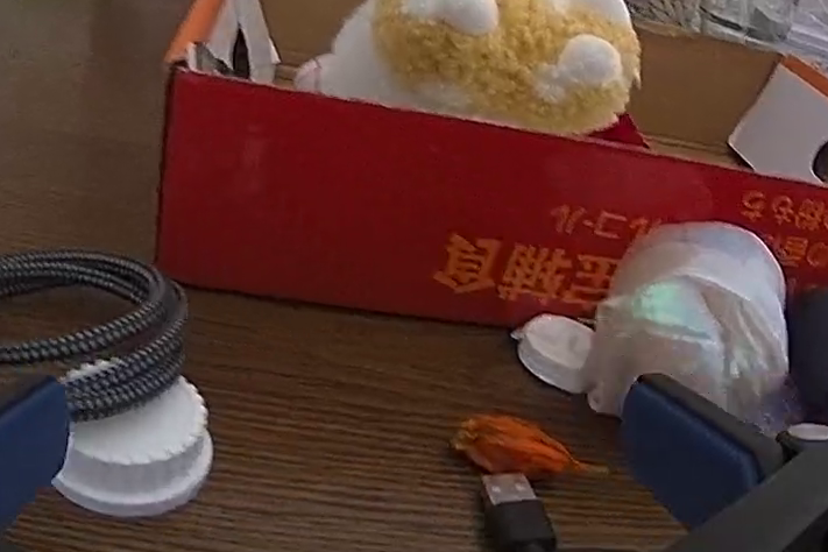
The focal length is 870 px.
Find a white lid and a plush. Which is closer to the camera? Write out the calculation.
White lid: at (143, 462), depth: about 17.9 cm
Plush: at (460, 30), depth: about 29.3 cm
Depths: 17.9 < 29.3
Closer: white lid
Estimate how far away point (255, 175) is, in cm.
25.1
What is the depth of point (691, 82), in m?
0.481
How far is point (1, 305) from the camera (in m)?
0.242
